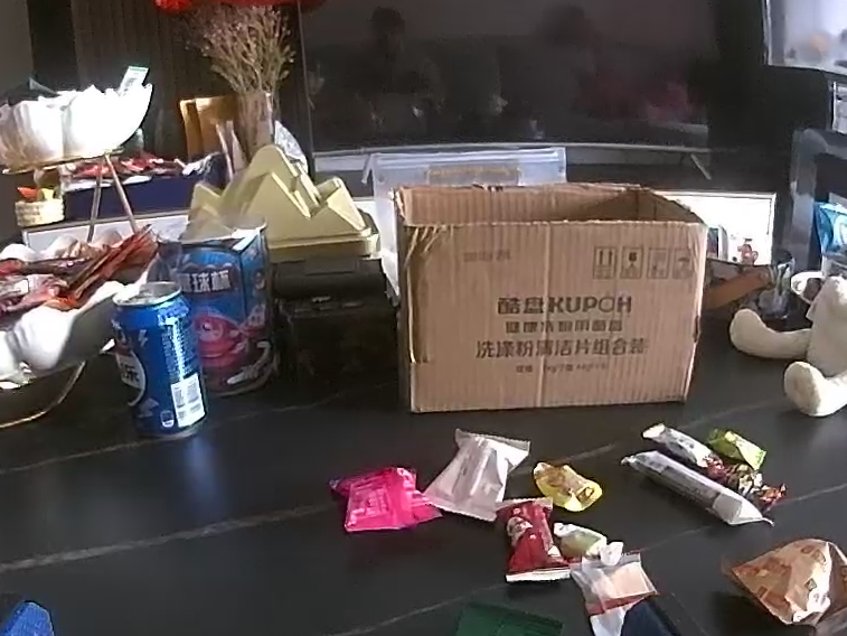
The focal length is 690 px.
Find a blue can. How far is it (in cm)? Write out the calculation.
Pixel: (154, 342)
Edge pixels: (119, 366), (196, 353)
Size in pixels = sqrt((196 - 119)^2 + (366 - 353)^2) = 78 px
Real size: about 6.1 cm
Distance from the camera = focal length * real size / size in pixels = 690 * 6.1 / 78 = 54.0 cm
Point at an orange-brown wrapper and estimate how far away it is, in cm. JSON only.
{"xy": [807, 579], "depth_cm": 28.1}
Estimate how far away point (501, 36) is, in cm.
161.8
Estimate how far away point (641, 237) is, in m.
0.456
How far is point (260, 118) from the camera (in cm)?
168.1
